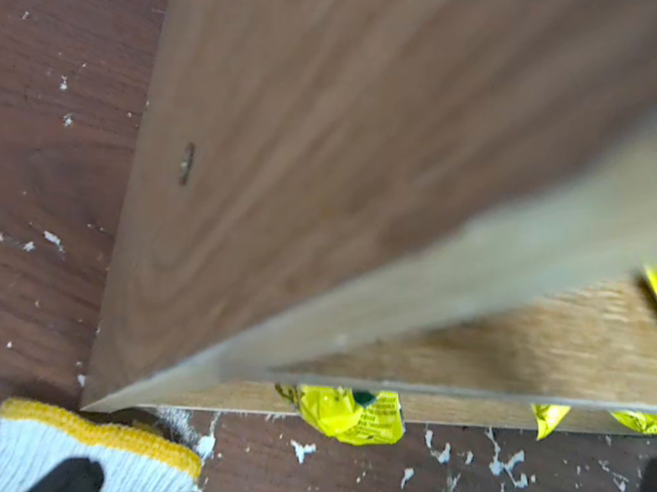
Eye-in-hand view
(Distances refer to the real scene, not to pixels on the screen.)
The Euclidean distance from point (226,479) to point (86,194) measures 127 mm.
Seen from the camera, point (86,194) lies at a depth of 250 mm.
From the lens, point (322,437) is about 276 mm away.
In camera coordinates, point (227,433) has a depth of 258 mm.
Relative to the camera, point (226,479) sits at a depth of 255 mm.
Along the camera's viewing axis, point (212,416) is 256 mm out.
From the viewpoint of this photo, point (88,186) is 251 mm away.
Seen from the camera, point (13,79) lies at a depth of 245 mm.
